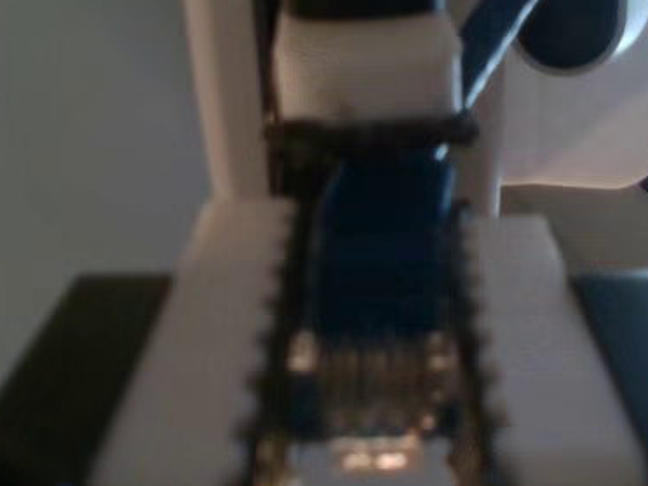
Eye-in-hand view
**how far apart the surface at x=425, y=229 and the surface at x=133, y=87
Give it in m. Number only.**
3.322

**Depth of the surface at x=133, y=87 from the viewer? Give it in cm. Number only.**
334.9

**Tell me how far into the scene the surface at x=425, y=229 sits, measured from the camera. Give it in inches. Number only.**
4.6

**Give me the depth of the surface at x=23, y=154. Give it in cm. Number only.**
316.8

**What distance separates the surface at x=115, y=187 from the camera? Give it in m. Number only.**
3.314

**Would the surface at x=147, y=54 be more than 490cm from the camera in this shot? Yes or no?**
no

